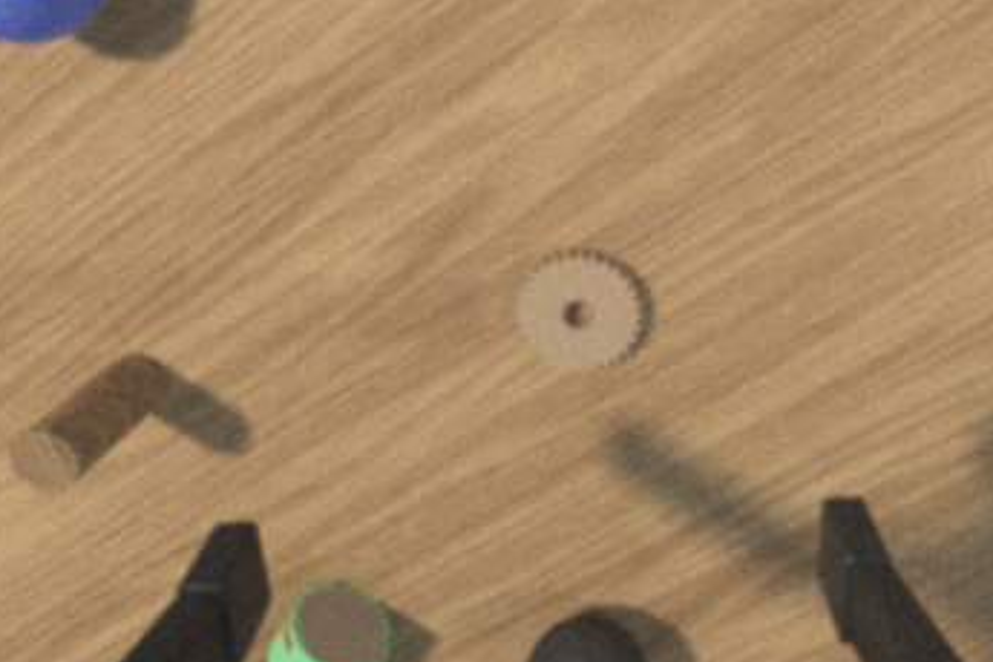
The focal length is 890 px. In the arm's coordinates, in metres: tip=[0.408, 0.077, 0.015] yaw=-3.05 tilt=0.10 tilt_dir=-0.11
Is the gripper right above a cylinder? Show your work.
Cylinder: pixel (90, 421)
Where the gripper would land: (593, 336)
Error right in the picture ≈ -0.135 m
Error up in the picture ≈ -0.014 m
Picture right, in the arm's axes = (cos(yaw), sin(yaw)) = (cos(-3.05), sin(-3.05)) = (-0.996, -0.091)
Picture up, in the arm's axes = (-sin(yaw), cos(yaw)) = (0.091, -0.996)
Move = error right × picture right + error up × picture up = -0.135 × (-0.996, -0.091) + (-0.014) × (0.091, -0.996) = (0.133, 0.026) m
New position = tip + move = (0.408, 0.077) + (0.133, 0.026) = (0.541, 0.103) m
Length of the move = √(0.133² + 0.026²) = 0.136 m
Lined up (within 0.02 m)? 0.136 ≥ 0.02, so no
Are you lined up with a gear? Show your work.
Gear: pixel (591, 289)
Where the gripper would land: (593, 336)
Error right in the picture ≈ 0.000 m
Error up in the picture ≈ 0.014 m
Picture right, in the arm's axes = (cos(yaw), sin(yaw)) = (cos(-3.05), sin(-3.05)) = (-0.996, -0.091)
Picture up, in the arm's axes = (-sin(yaw), cos(yaw)) = (0.091, -0.996)
Move = error right × picture right + error up × picture up = 0.000 × (-0.996, -0.091) + 0.014 × (0.091, -0.996) = (0.001, -0.014) m
New position = tip + move = (0.408, 0.077) + (0.001, -0.014) = (0.409, 0.063) m
Length of the move = √(0.001² + (-0.014)²) = 0.014 m
Lined up (within 0.02 m)? 0.014 < 0.02, so yes
